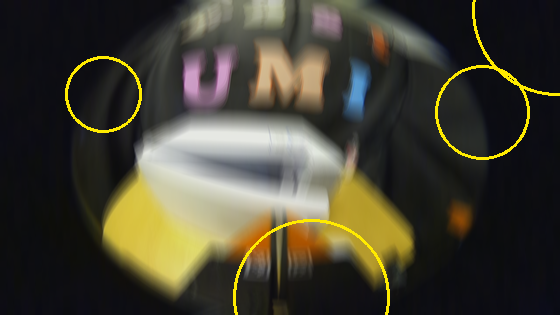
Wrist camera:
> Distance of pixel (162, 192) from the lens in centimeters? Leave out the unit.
16.6
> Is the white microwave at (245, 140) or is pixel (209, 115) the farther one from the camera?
pixel (209, 115)
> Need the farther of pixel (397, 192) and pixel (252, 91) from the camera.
pixel (397, 192)
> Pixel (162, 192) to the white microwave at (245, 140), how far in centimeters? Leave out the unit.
19.5
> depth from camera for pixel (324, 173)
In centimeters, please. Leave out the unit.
23.3
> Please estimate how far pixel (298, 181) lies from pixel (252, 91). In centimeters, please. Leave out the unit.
51.4
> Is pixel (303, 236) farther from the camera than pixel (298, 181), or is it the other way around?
pixel (298, 181)
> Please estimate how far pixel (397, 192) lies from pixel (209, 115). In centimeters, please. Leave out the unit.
123.1
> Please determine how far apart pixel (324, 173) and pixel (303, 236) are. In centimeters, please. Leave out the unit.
15.4
